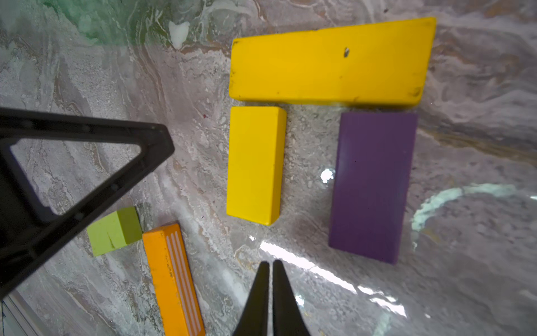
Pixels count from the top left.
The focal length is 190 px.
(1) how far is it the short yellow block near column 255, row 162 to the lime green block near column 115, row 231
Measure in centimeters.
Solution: 15.3 cm
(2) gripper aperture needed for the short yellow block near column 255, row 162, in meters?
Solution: 0.032 m
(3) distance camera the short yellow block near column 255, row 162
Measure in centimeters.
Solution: 10.5 cm
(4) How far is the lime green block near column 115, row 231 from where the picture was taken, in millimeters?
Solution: 166 mm
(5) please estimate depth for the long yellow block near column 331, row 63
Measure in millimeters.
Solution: 85 mm
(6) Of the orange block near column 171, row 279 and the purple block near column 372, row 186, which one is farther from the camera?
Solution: The orange block
